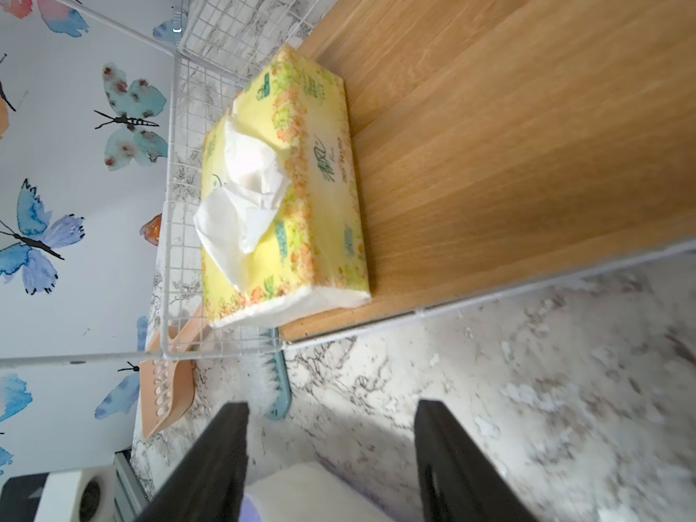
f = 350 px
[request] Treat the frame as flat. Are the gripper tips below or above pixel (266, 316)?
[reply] below
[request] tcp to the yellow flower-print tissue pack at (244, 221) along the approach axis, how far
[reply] 3.3 inches
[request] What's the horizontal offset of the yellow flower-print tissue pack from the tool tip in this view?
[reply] left 1.5 inches
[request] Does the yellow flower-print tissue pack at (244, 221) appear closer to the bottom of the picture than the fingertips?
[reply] no
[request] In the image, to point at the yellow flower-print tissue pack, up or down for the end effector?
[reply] up
